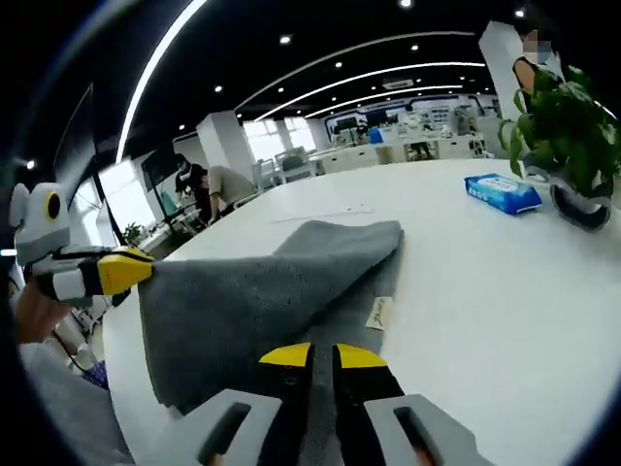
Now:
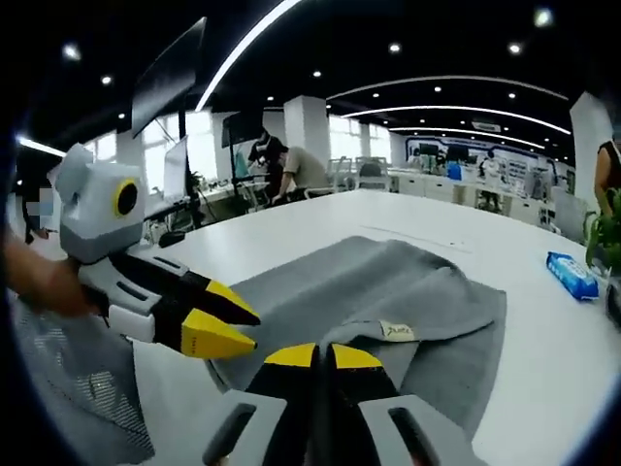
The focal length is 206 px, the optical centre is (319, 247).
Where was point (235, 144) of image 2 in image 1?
[157, 184]
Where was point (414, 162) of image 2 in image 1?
[337, 140]
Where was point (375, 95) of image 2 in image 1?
[281, 90]
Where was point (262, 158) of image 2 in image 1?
[188, 188]
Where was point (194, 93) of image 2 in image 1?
[107, 149]
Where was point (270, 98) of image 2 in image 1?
[181, 127]
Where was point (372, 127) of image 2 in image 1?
[288, 121]
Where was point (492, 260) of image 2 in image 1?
[396, 208]
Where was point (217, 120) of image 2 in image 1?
[137, 166]
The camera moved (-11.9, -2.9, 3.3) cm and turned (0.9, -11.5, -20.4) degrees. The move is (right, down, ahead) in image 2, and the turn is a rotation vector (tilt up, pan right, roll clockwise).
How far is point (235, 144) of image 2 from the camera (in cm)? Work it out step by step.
In image 1: (157, 184)
Lens distortion: too large to triangulate
Estimated depth ≈ 158.1 cm
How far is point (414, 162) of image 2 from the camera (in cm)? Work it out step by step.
In image 1: (337, 140)
Lens distortion: too large to triangulate
Estimated depth ≈ 432.1 cm
